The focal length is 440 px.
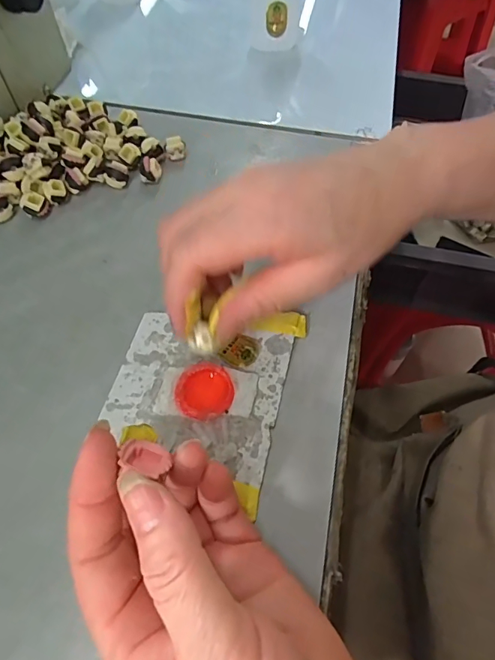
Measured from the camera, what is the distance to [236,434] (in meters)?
0.226

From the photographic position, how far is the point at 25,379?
24.1 cm

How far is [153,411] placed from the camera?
229 millimetres

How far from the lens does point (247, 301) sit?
205mm

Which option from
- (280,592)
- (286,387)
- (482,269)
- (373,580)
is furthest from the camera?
(482,269)

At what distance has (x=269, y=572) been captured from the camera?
17.6 centimetres

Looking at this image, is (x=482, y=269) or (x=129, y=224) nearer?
(x=129, y=224)

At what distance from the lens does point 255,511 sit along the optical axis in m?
0.207

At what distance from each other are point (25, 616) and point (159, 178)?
0.871 feet

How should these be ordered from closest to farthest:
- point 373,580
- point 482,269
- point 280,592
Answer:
point 280,592 < point 373,580 < point 482,269

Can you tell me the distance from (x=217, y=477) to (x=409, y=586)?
203 millimetres

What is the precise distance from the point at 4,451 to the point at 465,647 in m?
0.258

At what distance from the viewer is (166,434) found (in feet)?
0.735

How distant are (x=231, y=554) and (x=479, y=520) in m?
0.162

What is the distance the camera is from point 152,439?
174 millimetres

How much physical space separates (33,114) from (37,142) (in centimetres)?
3.1

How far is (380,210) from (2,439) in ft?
0.706

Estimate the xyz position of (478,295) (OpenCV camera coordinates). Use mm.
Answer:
(319, -47, 609)

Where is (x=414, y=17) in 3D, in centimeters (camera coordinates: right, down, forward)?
(44.8, -83.9, 118.0)

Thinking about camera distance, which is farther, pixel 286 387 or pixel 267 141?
pixel 267 141

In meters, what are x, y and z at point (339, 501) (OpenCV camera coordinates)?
(0.045, 0.085, 0.217)

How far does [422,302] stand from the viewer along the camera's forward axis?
0.636 metres

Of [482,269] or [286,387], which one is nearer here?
[286,387]
